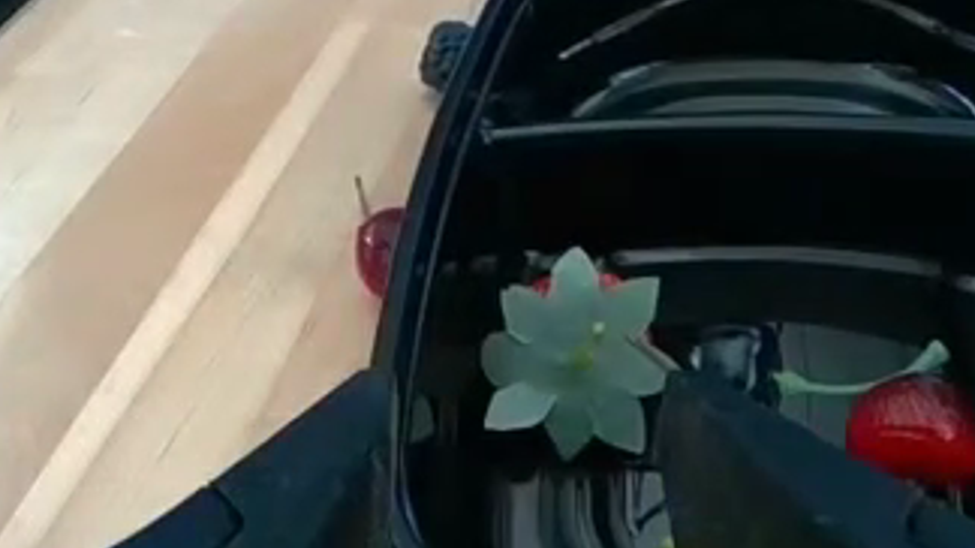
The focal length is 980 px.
1. To hide the red berry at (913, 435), which half of the photo should you cover, the left or right?
Right.
2. Which direction, right or left, in the camera's frame, would you tell someone to slide the red berry so it sits level with the gripper side to side?
Left.
